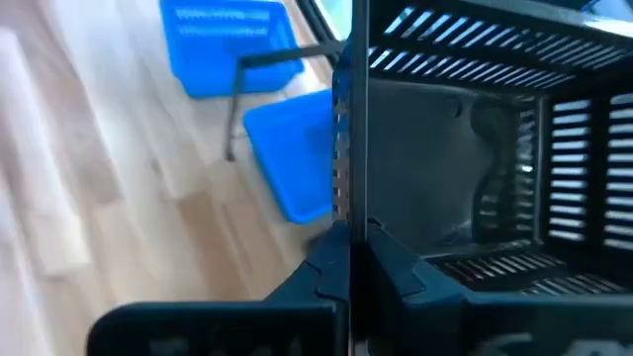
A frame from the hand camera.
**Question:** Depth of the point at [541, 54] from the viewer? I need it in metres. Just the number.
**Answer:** 0.184

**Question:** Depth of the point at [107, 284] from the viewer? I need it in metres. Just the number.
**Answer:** 0.303

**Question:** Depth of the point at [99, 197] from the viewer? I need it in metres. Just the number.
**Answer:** 0.325

